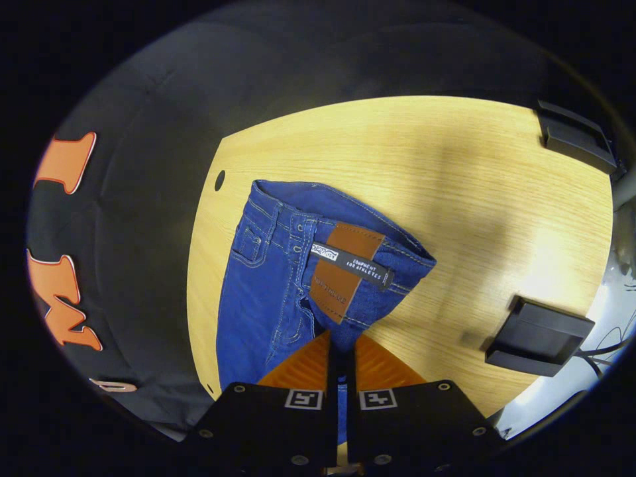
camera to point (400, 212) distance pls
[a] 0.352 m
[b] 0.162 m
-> [b] 0.162 m
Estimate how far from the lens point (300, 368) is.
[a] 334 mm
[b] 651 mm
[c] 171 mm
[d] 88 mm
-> [d] 88 mm
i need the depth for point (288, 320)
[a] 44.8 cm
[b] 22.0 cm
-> [b] 22.0 cm
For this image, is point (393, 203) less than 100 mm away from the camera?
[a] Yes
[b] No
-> [b] No
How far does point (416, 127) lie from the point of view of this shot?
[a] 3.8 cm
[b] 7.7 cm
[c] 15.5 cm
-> [c] 15.5 cm
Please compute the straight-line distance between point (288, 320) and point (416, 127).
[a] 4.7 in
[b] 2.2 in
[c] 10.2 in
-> [c] 10.2 in
